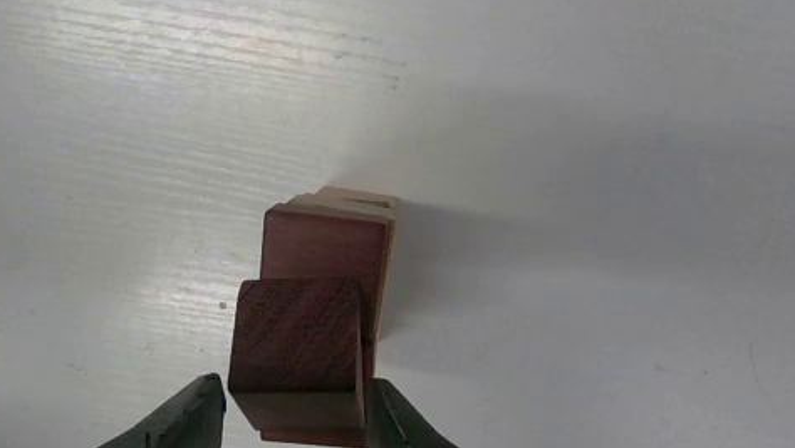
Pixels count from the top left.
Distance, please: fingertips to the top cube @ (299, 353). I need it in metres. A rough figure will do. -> ~0.01 m
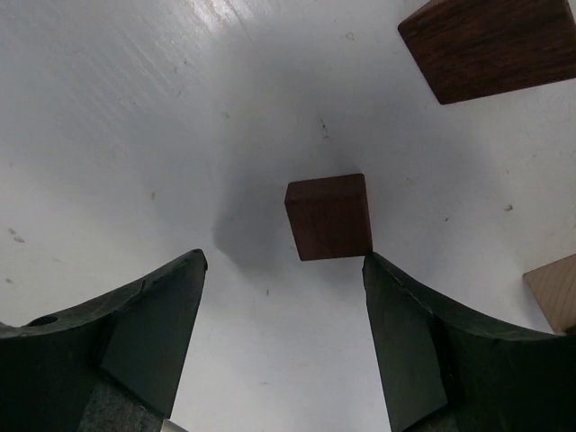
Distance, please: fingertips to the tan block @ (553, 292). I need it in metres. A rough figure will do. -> ~0.11 m
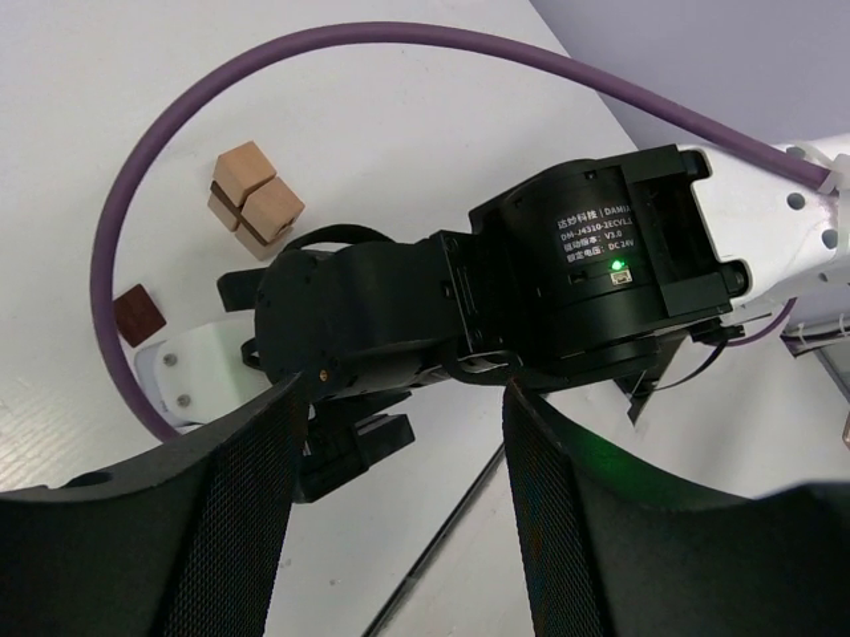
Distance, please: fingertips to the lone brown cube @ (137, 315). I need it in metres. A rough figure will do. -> ~0.29 m
